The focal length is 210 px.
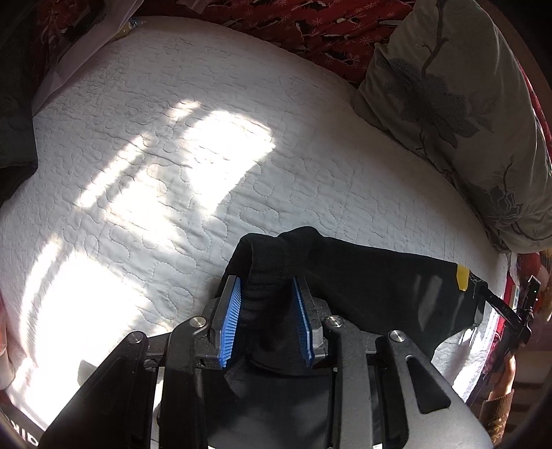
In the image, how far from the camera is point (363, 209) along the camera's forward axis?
21.1cm

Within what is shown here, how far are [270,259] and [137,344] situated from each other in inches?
3.63

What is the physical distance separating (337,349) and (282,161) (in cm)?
17.5

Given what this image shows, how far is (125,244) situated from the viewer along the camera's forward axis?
0.153 m

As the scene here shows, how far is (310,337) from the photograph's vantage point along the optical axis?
7.1cm

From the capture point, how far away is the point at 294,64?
24.7cm

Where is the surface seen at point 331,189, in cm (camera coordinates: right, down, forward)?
(6.6, -3.7, 20.7)

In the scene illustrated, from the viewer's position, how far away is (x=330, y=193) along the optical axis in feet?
0.674

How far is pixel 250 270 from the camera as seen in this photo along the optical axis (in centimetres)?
12.9

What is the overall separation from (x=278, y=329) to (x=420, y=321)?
19.7cm

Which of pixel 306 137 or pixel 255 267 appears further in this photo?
pixel 306 137

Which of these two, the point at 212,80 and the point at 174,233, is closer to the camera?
the point at 174,233

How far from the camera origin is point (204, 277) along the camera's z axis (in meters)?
0.166

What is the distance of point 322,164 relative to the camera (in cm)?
21.1

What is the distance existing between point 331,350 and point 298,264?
3.22 inches

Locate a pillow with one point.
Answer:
(459, 103)

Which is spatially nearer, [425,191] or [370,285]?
[370,285]

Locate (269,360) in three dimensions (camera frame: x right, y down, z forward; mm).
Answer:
(3, 101, 139)
